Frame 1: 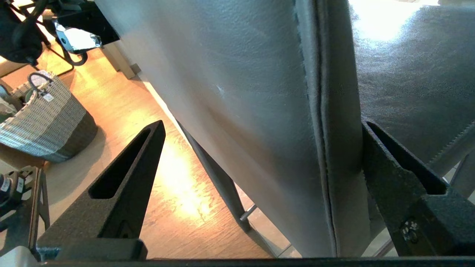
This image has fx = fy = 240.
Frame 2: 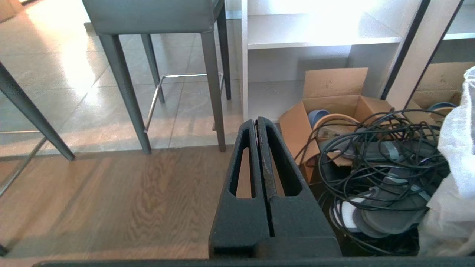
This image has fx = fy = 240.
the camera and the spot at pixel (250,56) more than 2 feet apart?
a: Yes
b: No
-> a: Yes
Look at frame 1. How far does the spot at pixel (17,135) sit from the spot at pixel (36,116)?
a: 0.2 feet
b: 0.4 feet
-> b: 0.4 feet
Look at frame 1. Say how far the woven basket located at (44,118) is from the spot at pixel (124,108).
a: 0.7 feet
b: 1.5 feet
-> b: 1.5 feet
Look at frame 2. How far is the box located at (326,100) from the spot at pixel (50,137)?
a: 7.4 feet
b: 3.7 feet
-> b: 3.7 feet
